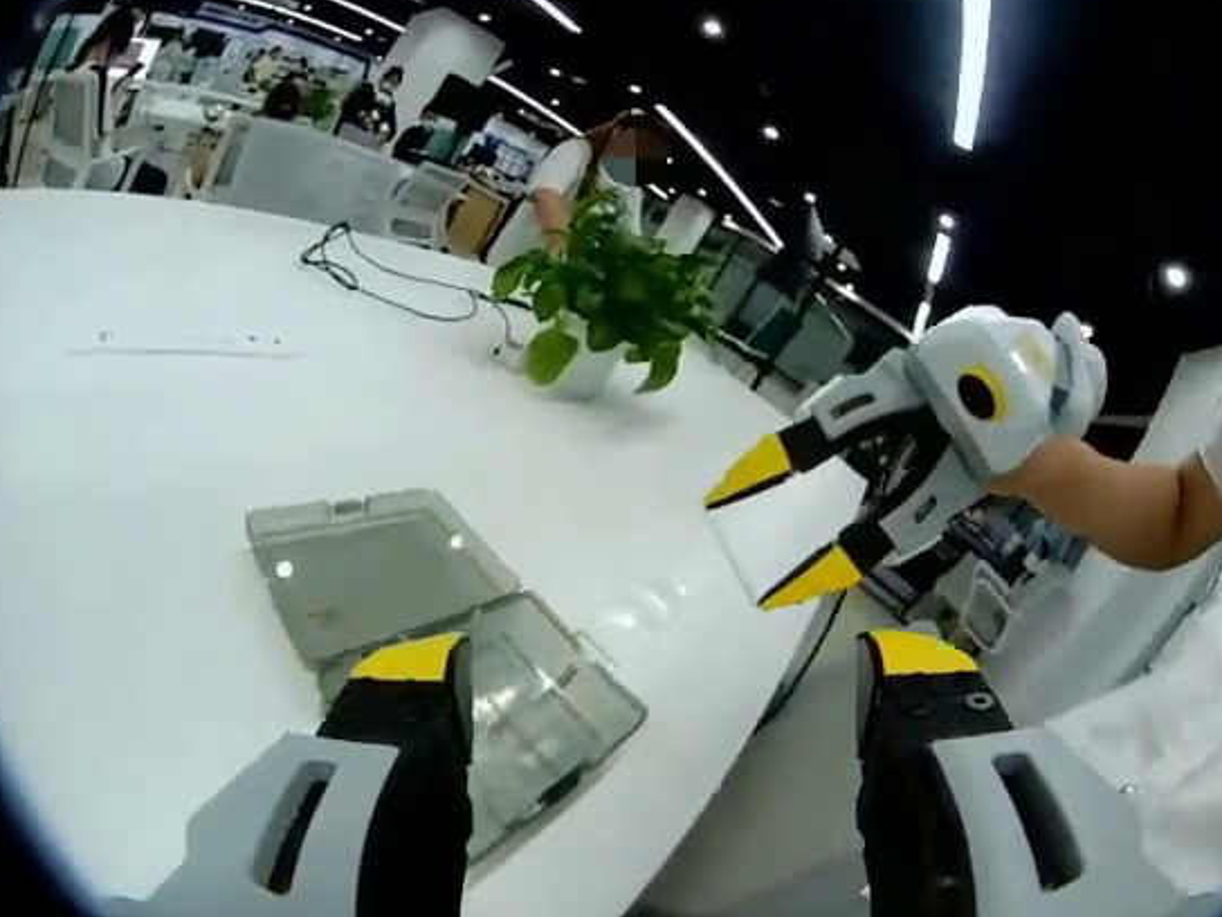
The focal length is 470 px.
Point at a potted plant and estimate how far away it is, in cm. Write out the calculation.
Location: (612, 300)
Opposite edges: (526, 372), (672, 253)
Size in the image = sqrt((672 - 526)**2 + (372 - 253)**2) = 188 px
True size ~ 28.1 cm
Distance from the camera = focal length * true size / size in the image = 470 * 28.1 / 188 = 70.2 cm
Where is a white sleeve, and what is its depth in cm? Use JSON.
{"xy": [562, 169], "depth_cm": 143.3}
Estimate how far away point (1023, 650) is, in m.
1.69
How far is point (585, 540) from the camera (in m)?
0.46
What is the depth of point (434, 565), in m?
0.29
